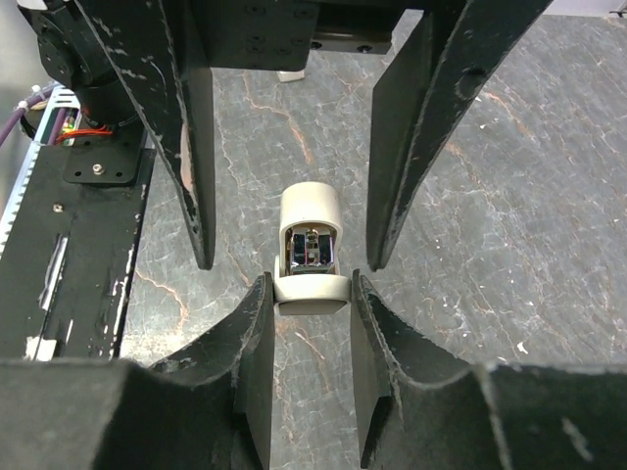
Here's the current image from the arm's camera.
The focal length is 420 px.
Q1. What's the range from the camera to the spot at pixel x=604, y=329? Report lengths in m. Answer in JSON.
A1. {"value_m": 0.387}

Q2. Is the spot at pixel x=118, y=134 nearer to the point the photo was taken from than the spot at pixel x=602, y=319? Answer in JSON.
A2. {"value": false}

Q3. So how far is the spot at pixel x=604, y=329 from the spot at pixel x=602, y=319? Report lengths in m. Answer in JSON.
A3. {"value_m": 0.009}

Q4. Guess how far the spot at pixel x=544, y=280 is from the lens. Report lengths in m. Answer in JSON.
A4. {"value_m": 0.409}

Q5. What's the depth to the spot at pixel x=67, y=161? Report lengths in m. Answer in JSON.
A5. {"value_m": 0.430}

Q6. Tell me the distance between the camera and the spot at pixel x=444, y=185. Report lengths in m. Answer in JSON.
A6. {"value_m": 0.458}

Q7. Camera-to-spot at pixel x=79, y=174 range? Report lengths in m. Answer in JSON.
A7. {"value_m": 0.426}

